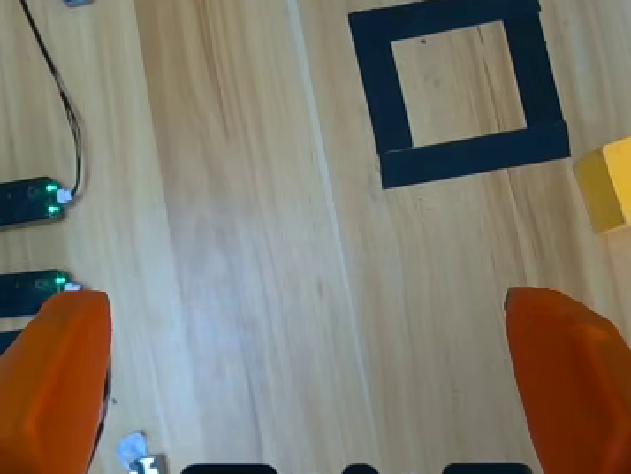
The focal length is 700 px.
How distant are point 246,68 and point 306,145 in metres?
0.06

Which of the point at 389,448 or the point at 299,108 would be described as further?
the point at 299,108

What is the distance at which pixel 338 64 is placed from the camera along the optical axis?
391mm

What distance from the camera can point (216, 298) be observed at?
0.38 m

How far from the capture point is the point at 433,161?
0.38m

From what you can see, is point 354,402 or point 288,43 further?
point 288,43

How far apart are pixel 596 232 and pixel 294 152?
166mm

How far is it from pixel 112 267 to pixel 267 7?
17.0 cm

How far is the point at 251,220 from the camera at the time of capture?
38.0 centimetres

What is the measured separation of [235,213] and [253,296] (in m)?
0.05

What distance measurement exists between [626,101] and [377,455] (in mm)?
232

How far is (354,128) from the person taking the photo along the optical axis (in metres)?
0.39

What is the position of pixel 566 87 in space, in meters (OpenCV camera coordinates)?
(0.136, -0.081, 0.385)

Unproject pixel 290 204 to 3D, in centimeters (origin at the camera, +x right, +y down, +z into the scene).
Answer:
(-1.4, -1.8, 38.1)

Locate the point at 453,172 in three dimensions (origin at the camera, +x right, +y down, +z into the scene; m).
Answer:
(0.074, -0.034, 0.381)

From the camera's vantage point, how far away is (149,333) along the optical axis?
0.37 meters

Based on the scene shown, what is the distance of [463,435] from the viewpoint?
36.2 cm

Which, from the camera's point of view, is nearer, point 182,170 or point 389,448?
point 389,448

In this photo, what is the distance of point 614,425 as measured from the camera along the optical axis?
4.18 inches

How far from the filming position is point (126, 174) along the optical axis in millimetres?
385

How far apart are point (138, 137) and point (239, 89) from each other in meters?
0.06
